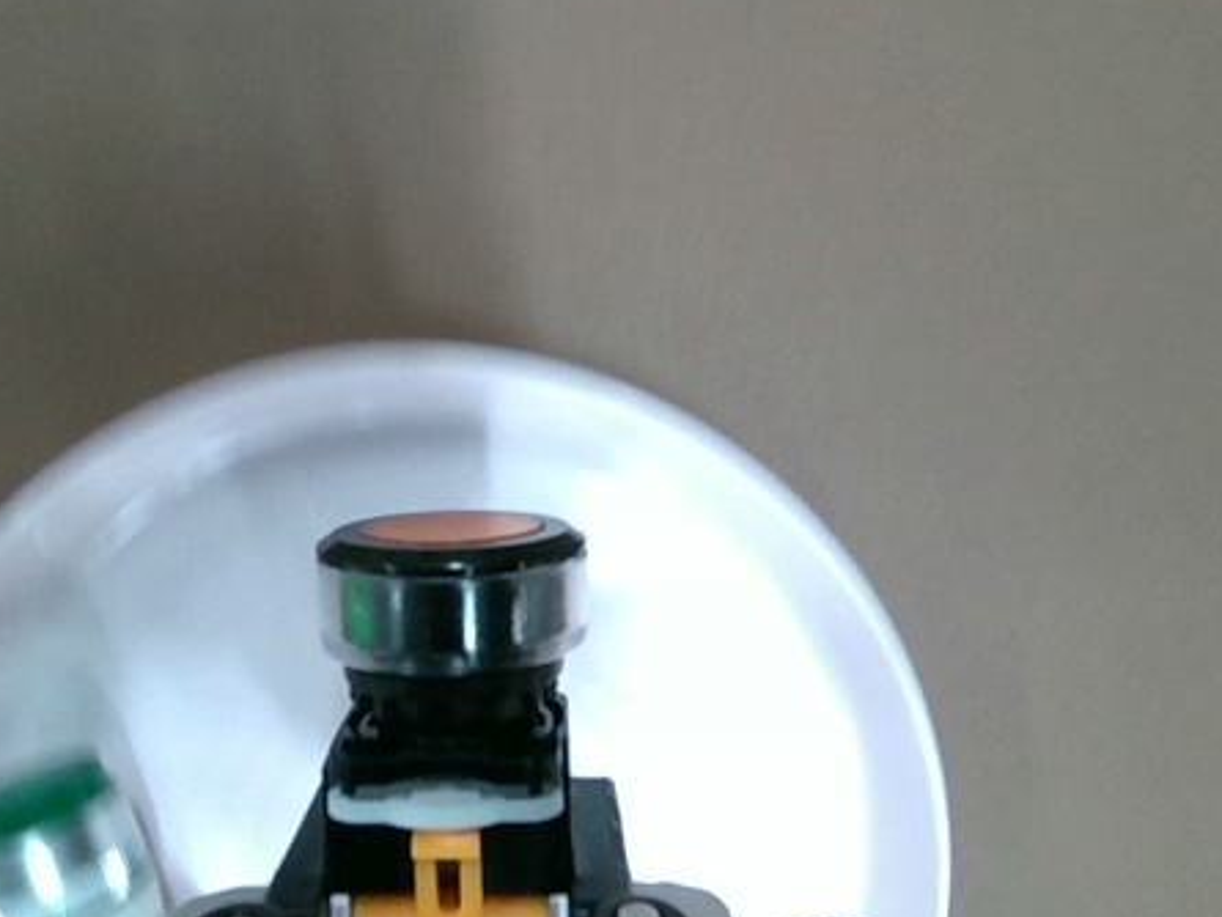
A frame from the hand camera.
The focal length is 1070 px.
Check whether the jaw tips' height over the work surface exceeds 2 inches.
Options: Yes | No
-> No
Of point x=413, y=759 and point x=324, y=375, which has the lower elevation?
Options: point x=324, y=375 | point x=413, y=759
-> point x=324, y=375
